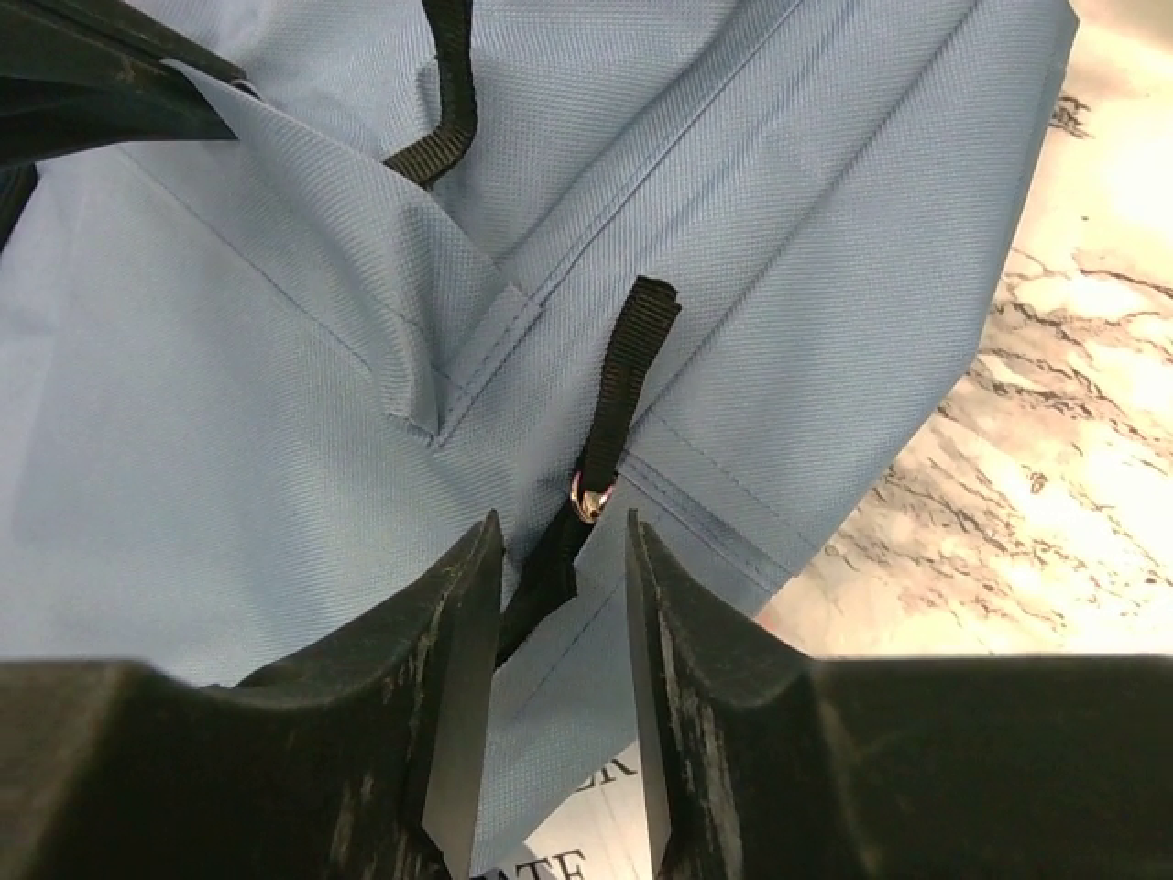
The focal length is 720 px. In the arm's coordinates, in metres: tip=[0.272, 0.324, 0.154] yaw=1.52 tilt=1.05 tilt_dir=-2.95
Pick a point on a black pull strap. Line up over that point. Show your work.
Black pull strap: pixel (547, 585)
Spot straight below the gripper: (578, 539)
Offset right in the image ≈ -0.006 m
Offset up in the image ≈ -0.010 m
Image right, in the arm's axes = (cos(yaw), sin(yaw)) = (cos(1.52), sin(1.52)) = (0.051, 0.999)
Image up, in the arm's axes = (-sin(yaw), cos(yaw)) = (-0.999, 0.051)
Move = offset right × image right + offset up × image up = -0.006 × (0.051, 0.999) + (-0.010) × (-0.999, 0.051) = (0.010, -0.007) m
Goal = tip + move = (0.272, 0.324) + (0.010, -0.007) = (0.282, 0.317) m
Distance to move = √(0.010² + (-0.007)²) = 0.012 m
Lined up already (within 0.02 m)? 0.012 < 0.02, so yes
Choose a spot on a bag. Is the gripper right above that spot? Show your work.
Bag: pixel (286, 358)
Spot straight below the gripper: (578, 539)
Offset right in the image ≈ -0.087 m
Offset up in the image ≈ 0.049 m
Image right, in the arm's axes = (cos(yaw), sin(yaw)) = (cos(1.52), sin(1.52)) = (0.051, 0.999)
Image up, in the arm's axes = (-sin(yaw), cos(yaw)) = (-0.999, 0.051)
Move = offset right × image right + offset up × image up = -0.087 × (0.051, 0.999) + 0.049 × (-0.999, 0.051) = (-0.053, -0.084) m
Goal = tip + move = (0.272, 0.324) + (-0.053, -0.084) = (0.219, 0.240) m
Distance to move = √((-0.053)² + (-0.084)²) = 0.099 m
Lined up (within 0.02 m)? 0.099 ≥ 0.02, so no
